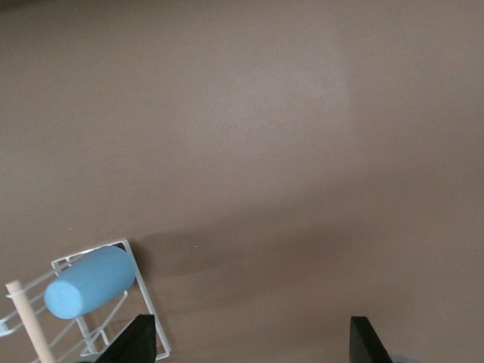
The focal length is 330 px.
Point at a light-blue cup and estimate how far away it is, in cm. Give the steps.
Position in the image: (103, 273)
Opposite edges: (75, 262), (103, 304)
Apparent span = √((103 - 75)² + (304 - 262)²) = 50 px
Physical span ≈ 7.2 cm
Depth = focal length × physical span / apparent span = 330 × 7.2 / 50 = 47.5 cm
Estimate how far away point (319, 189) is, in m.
0.559
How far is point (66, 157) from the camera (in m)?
0.543
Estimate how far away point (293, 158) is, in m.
0.549
